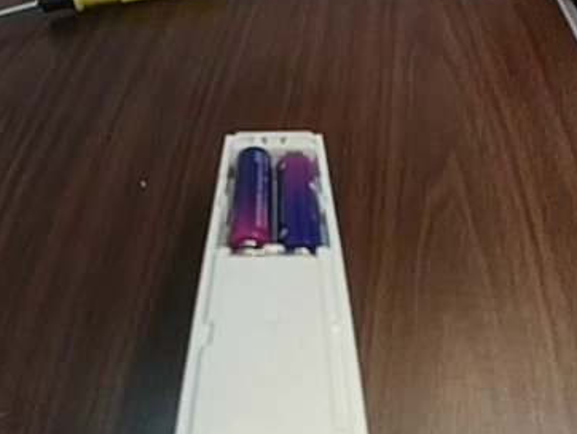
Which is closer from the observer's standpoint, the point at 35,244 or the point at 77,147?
the point at 35,244

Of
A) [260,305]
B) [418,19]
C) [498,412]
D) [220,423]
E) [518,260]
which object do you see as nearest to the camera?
[220,423]

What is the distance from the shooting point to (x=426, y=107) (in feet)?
0.702

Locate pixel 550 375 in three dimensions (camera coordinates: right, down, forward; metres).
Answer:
(0.079, 0.047, 0.143)

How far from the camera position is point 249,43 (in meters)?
0.240

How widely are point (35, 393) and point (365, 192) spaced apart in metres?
0.125

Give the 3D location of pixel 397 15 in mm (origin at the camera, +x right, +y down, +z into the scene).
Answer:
(56, -103, 259)

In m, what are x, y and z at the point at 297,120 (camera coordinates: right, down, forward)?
(0.003, -0.038, 0.207)

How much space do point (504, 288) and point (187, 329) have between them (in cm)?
10.0

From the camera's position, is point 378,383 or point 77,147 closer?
point 378,383

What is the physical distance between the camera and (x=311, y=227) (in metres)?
0.117

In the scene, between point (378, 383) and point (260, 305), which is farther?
point (378, 383)

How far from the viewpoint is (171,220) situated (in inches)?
6.97

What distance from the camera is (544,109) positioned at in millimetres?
217

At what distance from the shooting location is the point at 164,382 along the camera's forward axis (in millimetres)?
142

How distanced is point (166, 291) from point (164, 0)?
0.177 m

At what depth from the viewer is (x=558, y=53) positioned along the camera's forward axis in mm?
245

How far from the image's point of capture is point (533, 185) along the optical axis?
0.189 meters

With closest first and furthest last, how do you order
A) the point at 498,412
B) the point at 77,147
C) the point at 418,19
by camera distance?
the point at 498,412 → the point at 77,147 → the point at 418,19

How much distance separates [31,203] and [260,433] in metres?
0.144

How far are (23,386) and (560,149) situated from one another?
0.214 m

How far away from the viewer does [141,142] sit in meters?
0.200

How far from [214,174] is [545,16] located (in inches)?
8.40
